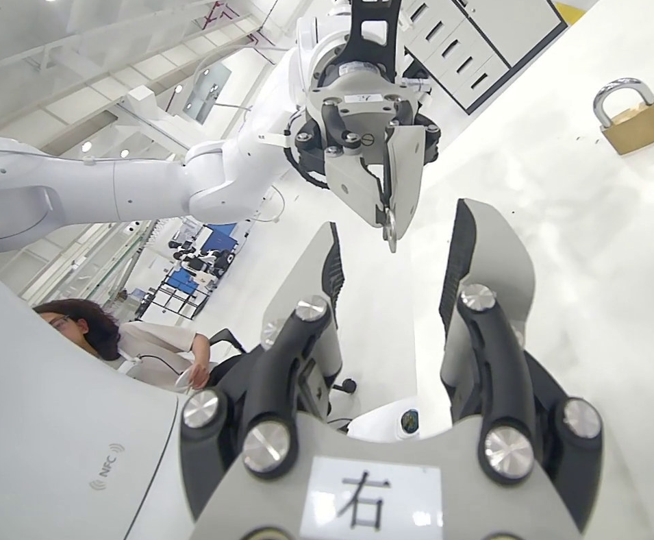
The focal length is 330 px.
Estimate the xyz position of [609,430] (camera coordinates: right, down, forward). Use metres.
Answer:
(0.157, 0.092, 0.171)

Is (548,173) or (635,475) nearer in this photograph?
(635,475)

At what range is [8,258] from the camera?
454.4cm

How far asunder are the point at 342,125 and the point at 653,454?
9.45 inches

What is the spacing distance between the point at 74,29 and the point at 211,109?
2018mm

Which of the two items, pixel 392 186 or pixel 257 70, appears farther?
pixel 257 70

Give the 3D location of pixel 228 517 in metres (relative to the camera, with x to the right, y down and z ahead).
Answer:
(-0.015, 0.039, 0.057)

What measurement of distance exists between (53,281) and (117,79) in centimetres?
280.6

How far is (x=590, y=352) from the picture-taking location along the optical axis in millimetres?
196

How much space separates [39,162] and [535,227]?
0.559 metres

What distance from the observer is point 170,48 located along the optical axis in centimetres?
471.4

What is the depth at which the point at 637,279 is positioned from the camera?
0.185 metres

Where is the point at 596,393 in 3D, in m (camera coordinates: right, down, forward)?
(0.161, 0.076, 0.185)

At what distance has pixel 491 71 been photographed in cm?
182.9

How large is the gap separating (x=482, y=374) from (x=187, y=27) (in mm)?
6435

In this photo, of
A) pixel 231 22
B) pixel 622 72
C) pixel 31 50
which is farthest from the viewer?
pixel 231 22

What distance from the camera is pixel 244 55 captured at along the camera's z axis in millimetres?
4960

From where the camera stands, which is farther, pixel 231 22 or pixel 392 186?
pixel 231 22

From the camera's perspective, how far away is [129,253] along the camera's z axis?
5.025 metres

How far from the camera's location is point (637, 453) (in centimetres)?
15.5

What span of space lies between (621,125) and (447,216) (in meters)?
0.221

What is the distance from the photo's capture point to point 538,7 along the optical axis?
5.030ft

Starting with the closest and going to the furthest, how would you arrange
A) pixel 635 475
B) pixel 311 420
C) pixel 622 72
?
1. pixel 311 420
2. pixel 635 475
3. pixel 622 72
